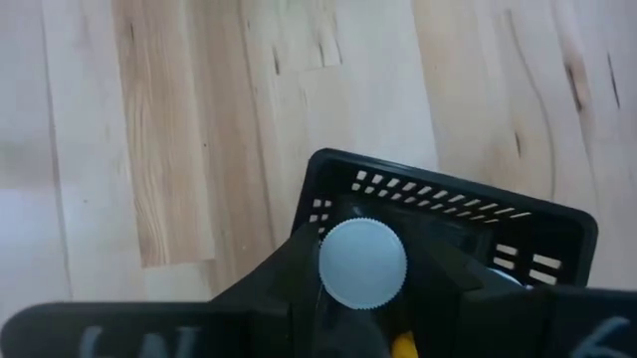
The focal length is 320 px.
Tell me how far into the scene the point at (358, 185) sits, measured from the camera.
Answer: Its depth is about 16.0 centimeters.
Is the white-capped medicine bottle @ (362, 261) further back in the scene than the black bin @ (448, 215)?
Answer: No
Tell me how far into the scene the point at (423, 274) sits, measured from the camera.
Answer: It's 7.8 centimeters away.
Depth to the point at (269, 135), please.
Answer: 18.4 centimeters.
